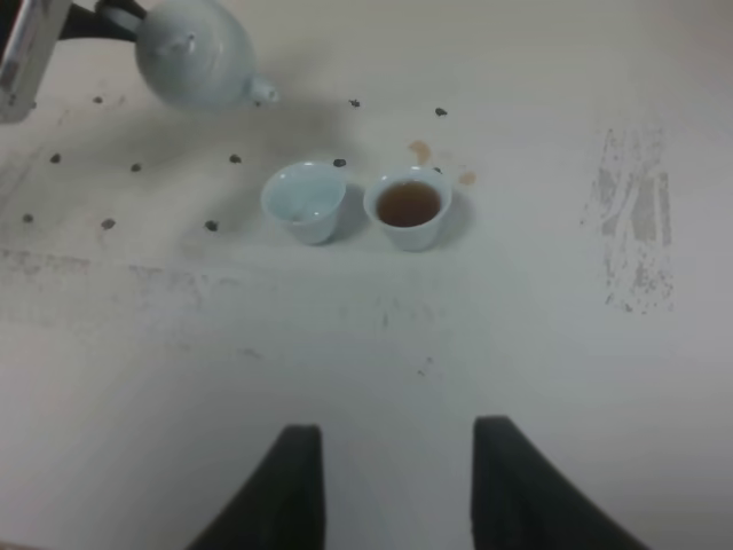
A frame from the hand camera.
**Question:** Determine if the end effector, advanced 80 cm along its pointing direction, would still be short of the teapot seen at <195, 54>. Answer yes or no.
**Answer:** No.

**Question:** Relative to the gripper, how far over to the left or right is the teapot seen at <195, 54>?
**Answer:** Something like 10.5 cm left.

